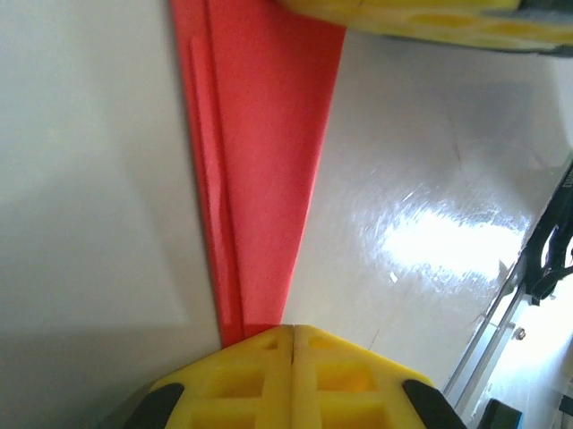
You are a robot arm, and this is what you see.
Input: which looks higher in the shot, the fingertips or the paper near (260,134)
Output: the paper near (260,134)
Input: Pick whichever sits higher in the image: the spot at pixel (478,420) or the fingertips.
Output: the fingertips
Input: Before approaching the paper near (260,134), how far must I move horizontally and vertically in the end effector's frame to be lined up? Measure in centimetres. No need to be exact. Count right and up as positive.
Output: (-1, 5)
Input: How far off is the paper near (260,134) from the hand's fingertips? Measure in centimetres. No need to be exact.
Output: 6
